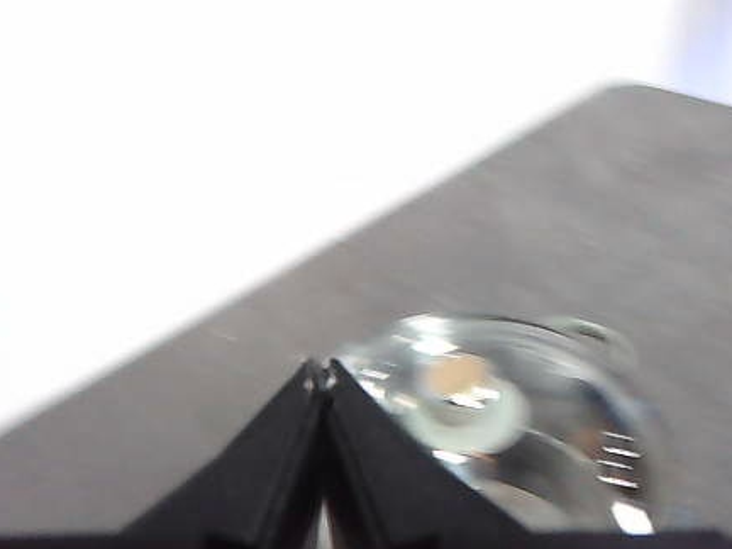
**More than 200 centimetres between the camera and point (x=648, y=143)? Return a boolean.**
False

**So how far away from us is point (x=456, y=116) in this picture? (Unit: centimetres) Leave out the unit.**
107.0

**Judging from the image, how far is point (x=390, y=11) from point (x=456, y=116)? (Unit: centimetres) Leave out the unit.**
20.5

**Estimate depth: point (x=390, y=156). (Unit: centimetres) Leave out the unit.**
101.7

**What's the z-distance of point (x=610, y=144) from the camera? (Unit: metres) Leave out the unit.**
1.012

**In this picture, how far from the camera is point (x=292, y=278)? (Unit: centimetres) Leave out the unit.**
88.8

